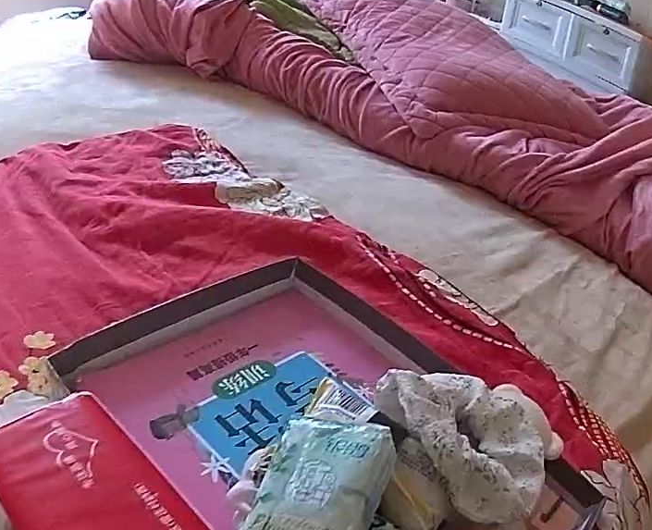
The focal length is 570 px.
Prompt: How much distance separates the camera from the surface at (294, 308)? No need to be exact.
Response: 0.45 meters

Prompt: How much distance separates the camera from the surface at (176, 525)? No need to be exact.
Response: 0.19 meters

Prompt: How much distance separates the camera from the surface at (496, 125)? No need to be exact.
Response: 0.81 meters

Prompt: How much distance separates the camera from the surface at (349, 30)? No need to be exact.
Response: 1.07 meters

